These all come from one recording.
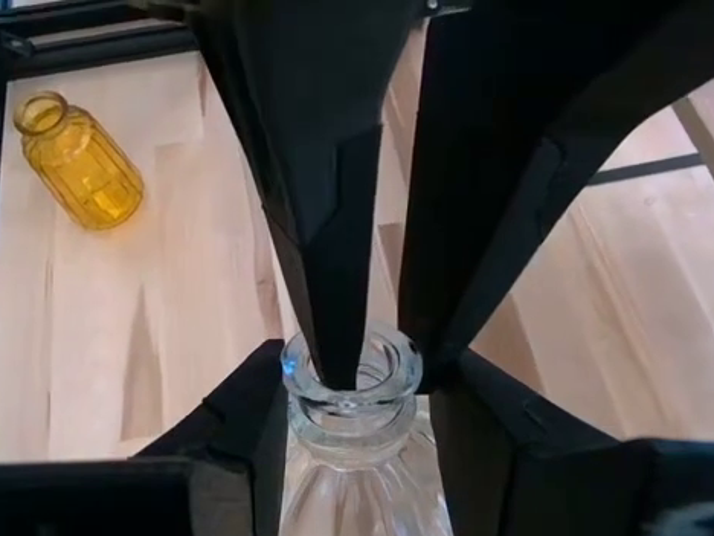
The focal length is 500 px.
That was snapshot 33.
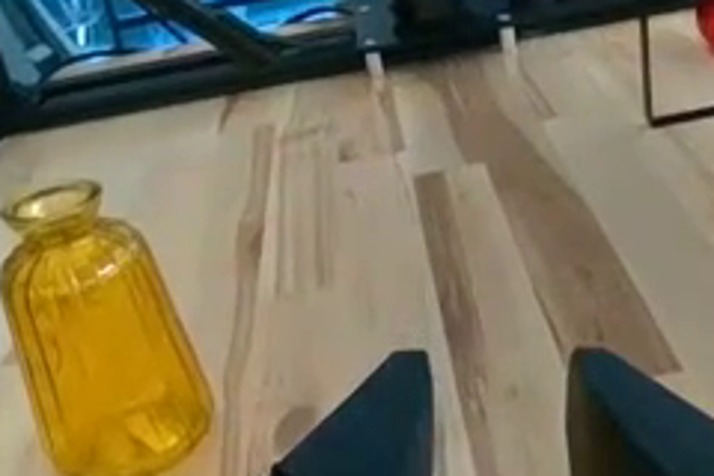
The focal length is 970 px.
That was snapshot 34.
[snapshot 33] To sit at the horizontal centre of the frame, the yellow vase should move right.
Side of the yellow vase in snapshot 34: left.
